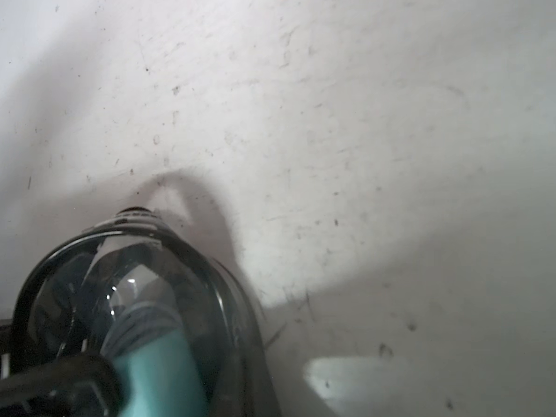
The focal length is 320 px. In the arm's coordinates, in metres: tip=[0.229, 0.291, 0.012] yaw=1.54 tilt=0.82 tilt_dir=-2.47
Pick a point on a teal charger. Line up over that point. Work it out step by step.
Teal charger: at (159, 392)
Where the gripper would land: (256, 357)
Offset right in the picture: about -0.011 m
Offset up in the picture: about -0.002 m
Picture right, in the arm's axes = (cos(yaw), sin(yaw)) = (cos(1.54), sin(1.54)) = (0.031, 1.000)
Picture up, in the arm's axes = (-sin(yaw), cos(yaw)) = (-1.000, 0.031)
Move = offset right * picture right + offset up * picture up = -0.011 * (0.031, 1.000) + (-0.002) * (-1.000, 0.031) = (0.002, -0.011) m
New position = tip + move = (0.229, 0.291) + (0.002, -0.011) = (0.231, 0.280) m
Length of the move = sqrt(0.002^2 + (-0.011)^2) = 0.011 m
Lined up to begin with (within 0.02 m)? 0.011 < 0.02, so yes
